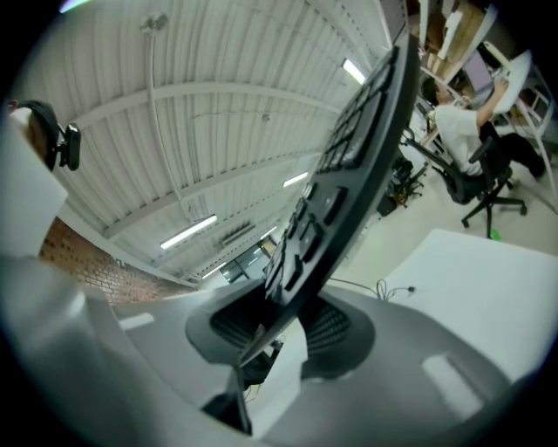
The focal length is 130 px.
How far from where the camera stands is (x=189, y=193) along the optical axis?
1.804 meters

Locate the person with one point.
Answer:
(458,123)

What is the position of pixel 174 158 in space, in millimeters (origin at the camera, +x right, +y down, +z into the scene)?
(-1402, -787, 1364)

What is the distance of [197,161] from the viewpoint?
1.673 meters

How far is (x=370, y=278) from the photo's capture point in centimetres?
146.8

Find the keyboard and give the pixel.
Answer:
[350, 167]

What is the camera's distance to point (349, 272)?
206.7cm

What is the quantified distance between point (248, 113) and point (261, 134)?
0.532m

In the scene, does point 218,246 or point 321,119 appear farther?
point 218,246

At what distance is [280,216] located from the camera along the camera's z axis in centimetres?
589.5

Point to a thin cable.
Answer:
(411,289)

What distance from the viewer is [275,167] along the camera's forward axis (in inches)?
114.95

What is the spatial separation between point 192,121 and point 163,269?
3.662 metres

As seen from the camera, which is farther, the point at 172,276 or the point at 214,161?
the point at 172,276

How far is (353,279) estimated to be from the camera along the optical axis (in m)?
1.772

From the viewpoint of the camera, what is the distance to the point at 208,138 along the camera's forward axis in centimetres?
152.1

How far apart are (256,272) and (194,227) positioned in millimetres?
3823

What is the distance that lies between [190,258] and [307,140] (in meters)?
4.831

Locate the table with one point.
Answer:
[475, 278]

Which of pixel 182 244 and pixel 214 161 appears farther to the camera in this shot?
pixel 182 244

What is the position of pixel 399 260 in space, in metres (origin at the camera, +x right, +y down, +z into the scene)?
(1.425, 0.509, 1.230)
